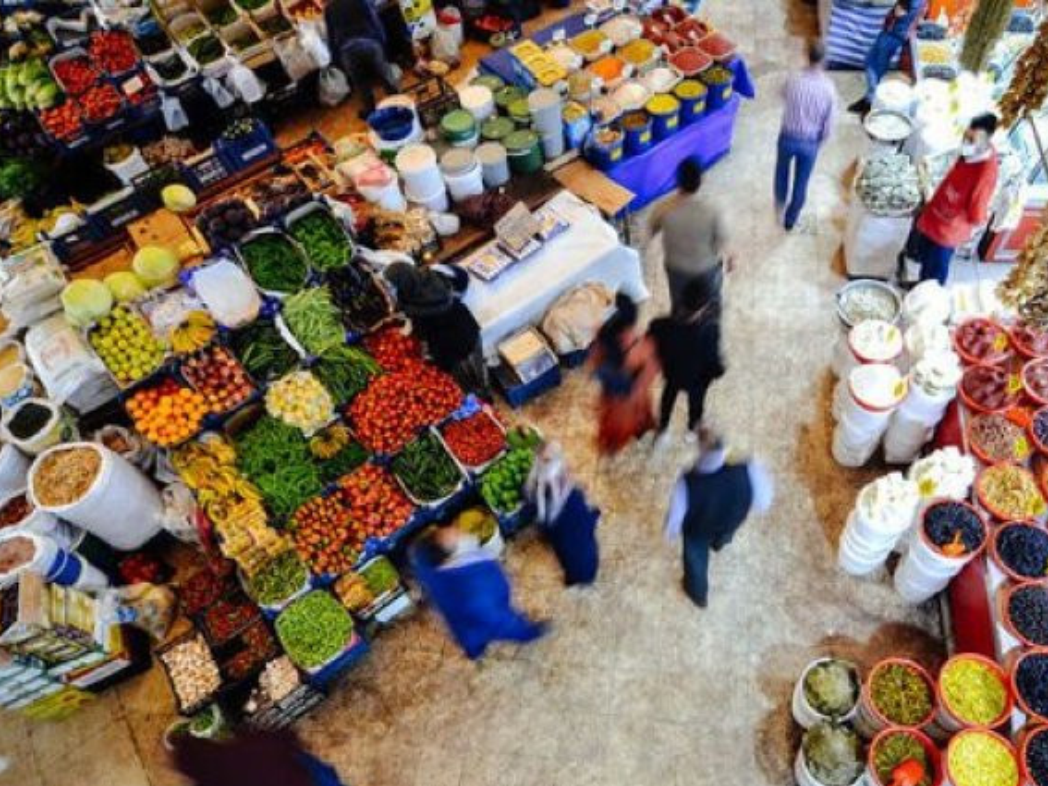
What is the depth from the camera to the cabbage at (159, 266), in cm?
575.8
